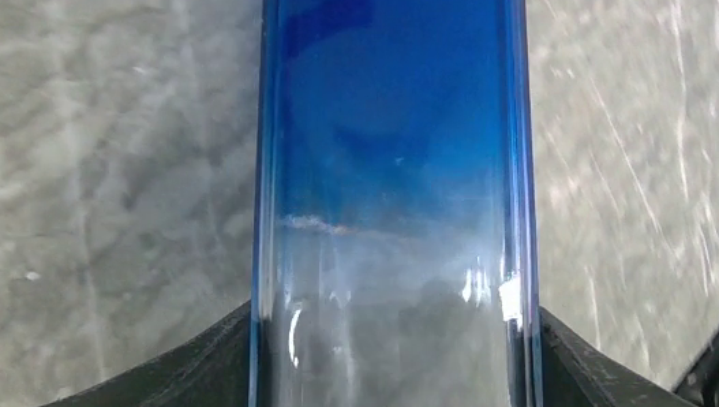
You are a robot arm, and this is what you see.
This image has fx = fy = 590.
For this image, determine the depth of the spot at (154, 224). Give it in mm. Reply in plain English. 178 mm.
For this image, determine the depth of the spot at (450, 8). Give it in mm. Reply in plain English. 126 mm.
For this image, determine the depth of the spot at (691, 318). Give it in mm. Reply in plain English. 304 mm.
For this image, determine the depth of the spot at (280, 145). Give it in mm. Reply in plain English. 126 mm.
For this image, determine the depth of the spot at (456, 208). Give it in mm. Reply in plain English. 118 mm.
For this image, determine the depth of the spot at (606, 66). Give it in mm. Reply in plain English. 286 mm.
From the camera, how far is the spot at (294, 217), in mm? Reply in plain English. I'd say 122 mm.
